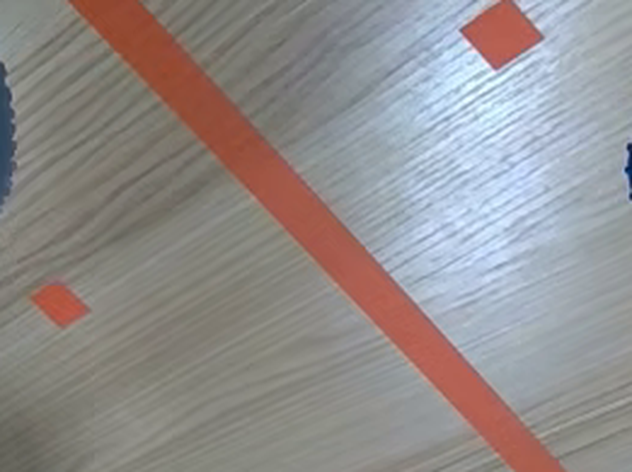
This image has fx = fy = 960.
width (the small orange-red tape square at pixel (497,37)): 20 millimetres.
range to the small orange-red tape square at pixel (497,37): 314 millimetres.
